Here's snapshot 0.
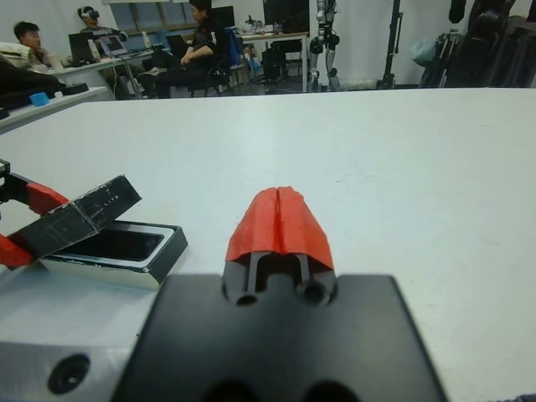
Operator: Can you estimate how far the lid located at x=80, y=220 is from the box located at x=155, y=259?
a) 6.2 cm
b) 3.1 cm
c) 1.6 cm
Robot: a)
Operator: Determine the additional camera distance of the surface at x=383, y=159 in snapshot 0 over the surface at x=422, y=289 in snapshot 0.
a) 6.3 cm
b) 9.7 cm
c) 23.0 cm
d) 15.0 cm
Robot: d)
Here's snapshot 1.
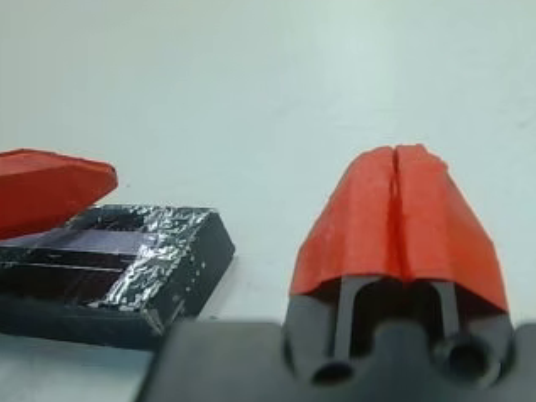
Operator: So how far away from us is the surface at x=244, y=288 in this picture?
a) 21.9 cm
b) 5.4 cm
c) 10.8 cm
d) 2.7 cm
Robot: a)
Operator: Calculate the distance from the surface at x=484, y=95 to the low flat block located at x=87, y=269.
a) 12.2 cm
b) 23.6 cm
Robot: b)
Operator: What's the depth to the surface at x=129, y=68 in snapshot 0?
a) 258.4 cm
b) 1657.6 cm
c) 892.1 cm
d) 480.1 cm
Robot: a)
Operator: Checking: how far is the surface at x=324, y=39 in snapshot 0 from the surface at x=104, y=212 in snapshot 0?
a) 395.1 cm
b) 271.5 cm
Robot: b)
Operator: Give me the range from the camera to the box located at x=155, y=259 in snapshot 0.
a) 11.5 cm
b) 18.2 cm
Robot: b)
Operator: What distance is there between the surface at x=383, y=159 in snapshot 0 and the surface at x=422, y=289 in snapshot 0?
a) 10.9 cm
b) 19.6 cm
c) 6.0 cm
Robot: b)
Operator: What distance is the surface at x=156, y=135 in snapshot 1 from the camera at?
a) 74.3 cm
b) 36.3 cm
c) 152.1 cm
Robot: b)
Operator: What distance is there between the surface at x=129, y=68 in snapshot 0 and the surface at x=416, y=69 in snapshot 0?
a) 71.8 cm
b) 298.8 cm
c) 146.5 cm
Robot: b)
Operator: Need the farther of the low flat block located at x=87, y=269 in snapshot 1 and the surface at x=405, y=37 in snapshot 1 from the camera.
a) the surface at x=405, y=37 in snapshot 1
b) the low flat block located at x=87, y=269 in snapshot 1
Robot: a)
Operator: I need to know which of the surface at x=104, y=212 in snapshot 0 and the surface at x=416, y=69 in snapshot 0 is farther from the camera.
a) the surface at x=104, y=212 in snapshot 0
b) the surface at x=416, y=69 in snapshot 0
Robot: b)
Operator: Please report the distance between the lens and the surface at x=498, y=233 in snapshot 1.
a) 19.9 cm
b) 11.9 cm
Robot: a)
